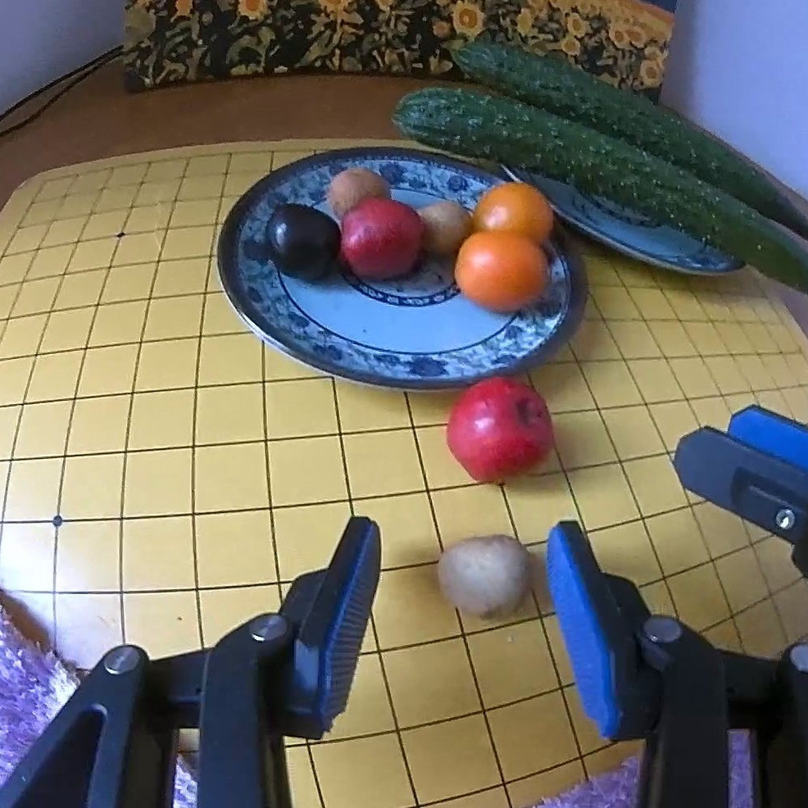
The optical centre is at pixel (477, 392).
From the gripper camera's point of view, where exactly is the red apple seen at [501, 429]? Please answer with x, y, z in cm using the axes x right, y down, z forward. 1.1, 0.7, 13.5
